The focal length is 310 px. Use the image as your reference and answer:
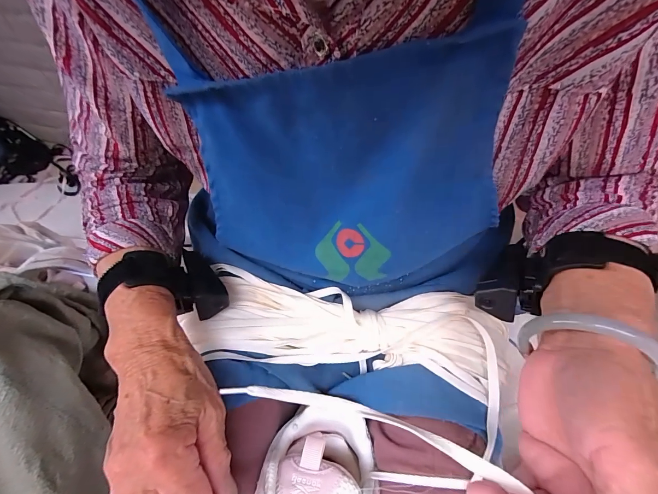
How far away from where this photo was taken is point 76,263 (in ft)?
1.758

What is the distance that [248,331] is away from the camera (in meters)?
0.297

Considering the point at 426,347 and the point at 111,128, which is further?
the point at 426,347

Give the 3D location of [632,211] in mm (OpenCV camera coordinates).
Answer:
(209, -25, 211)

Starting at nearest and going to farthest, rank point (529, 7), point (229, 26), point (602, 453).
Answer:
point (602, 453) → point (529, 7) → point (229, 26)

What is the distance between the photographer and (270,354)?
0.950 ft

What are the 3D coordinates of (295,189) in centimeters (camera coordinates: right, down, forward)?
(-2.6, -4.5, 24.3)

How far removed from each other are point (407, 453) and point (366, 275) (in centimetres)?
14.8

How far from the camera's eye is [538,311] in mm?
236

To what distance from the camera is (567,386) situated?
0.500 feet

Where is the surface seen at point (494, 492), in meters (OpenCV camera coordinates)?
(0.082, 0.122, 0.152)

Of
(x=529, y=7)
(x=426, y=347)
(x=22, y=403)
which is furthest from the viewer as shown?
(x=22, y=403)

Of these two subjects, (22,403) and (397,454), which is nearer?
(397,454)

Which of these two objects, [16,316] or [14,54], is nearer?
[16,316]

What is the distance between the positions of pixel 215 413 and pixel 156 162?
0.754ft

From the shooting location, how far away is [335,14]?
0.507 feet

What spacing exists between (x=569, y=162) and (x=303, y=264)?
0.225 meters

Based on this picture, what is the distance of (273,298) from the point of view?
318mm

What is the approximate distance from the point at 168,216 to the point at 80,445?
0.312 meters

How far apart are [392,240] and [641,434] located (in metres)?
0.164

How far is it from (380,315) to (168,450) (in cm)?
19.8

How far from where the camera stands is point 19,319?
1.168ft

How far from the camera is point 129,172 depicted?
28.5 centimetres
